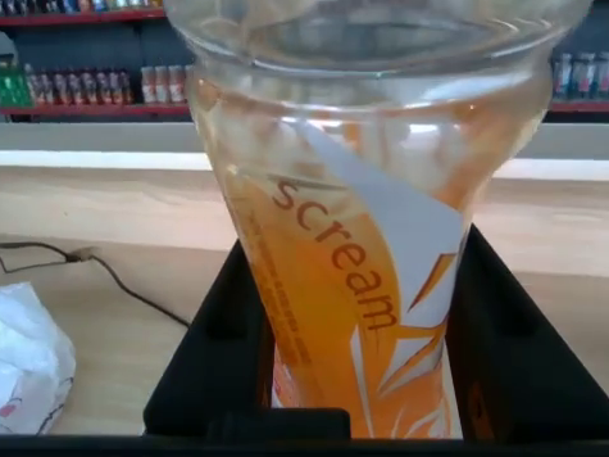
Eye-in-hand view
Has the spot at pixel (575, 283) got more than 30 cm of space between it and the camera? Yes
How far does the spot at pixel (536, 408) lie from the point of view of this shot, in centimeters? Its depth is about 6.3 cm.
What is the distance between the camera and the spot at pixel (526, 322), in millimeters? The spot at pixel (526, 322) sits about 78 mm away.
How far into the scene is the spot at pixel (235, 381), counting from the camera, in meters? It's 0.071 m away.
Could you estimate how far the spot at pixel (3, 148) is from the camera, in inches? 20.1 in or so.
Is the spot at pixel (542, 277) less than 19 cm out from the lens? No
